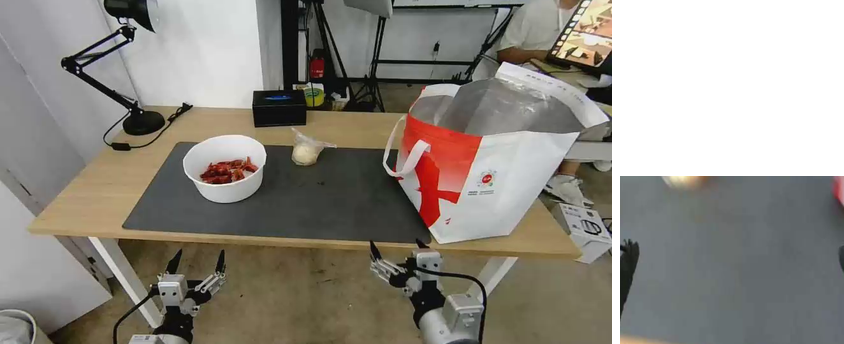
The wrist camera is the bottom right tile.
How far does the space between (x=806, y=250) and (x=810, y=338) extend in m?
0.114

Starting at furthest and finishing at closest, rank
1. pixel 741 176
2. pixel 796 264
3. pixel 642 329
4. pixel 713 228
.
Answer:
pixel 741 176 → pixel 713 228 → pixel 796 264 → pixel 642 329

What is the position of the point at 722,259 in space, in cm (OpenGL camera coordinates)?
(-1.3, 0.1, -32.2)

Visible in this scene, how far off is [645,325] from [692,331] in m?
0.052

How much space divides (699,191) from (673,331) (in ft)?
0.924

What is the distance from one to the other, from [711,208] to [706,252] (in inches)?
4.12

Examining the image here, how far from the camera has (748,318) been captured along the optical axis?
251mm

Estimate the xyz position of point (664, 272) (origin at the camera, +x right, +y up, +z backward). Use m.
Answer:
(-0.088, -0.012, -0.310)

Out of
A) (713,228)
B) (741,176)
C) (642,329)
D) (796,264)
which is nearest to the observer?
(642,329)

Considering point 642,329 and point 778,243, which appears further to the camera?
point 778,243

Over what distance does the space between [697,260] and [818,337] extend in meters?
0.165

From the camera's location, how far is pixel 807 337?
0.762 ft

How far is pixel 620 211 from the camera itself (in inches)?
17.41

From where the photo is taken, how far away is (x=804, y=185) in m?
0.460

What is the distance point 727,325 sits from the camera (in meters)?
0.247

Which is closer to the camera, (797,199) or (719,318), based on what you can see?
(719,318)

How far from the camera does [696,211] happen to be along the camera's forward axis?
0.420m

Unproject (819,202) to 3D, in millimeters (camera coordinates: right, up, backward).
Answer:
(143, 71, -408)

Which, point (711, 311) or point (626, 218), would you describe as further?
point (626, 218)

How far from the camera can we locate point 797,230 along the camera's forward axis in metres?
0.355

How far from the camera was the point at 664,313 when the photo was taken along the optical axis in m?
0.262

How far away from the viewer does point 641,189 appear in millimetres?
507

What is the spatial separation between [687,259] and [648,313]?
0.084 m
